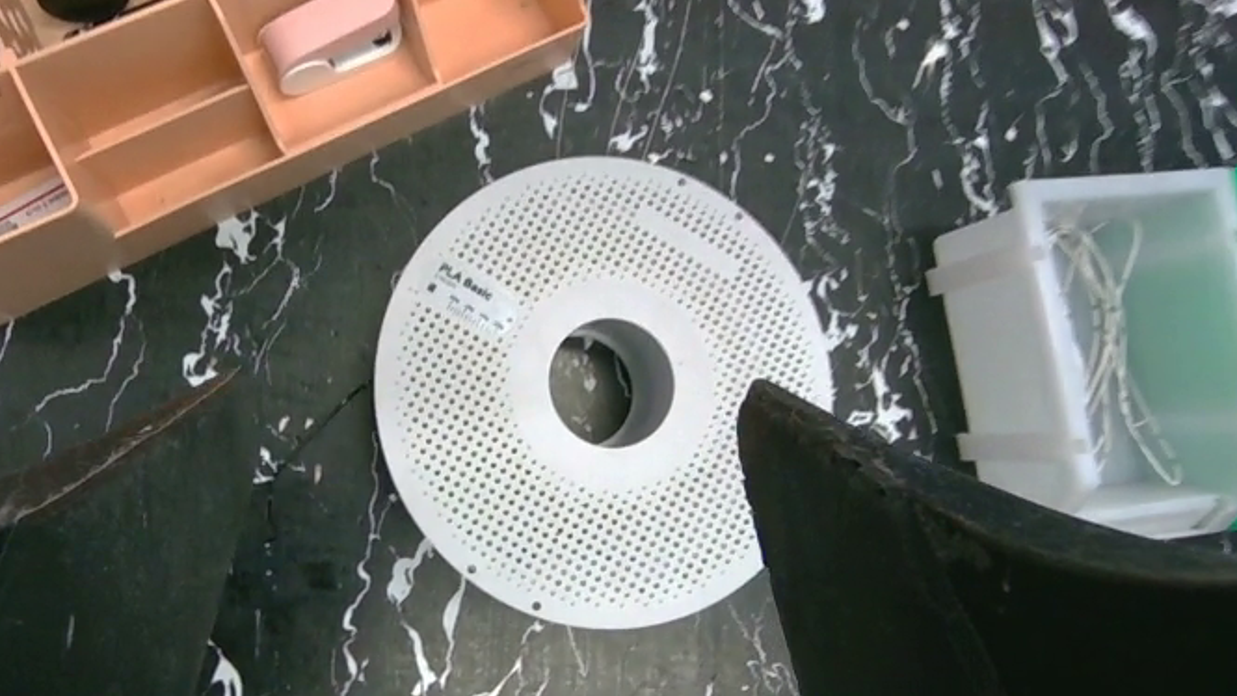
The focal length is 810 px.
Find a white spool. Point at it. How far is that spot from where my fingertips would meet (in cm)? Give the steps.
Where the fingertips would meet: at (493, 394), depth ≈ 14.9 cm
White spool: at (700, 291), depth ≈ 35.3 cm
Forward = object depth − fingertip depth = 35.3 − 14.9 = 20.4 cm
Right of the fingertips ≈ 8.7 cm
Down from the fingertips ≈ -2.1 cm
Straight-line distance = √(forward² + right² + down²) = √(20.4² + 8.7² + (-2.1)²) = 22.3 cm
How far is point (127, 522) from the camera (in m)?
0.099
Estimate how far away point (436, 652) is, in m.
0.373
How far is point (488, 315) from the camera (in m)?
0.337
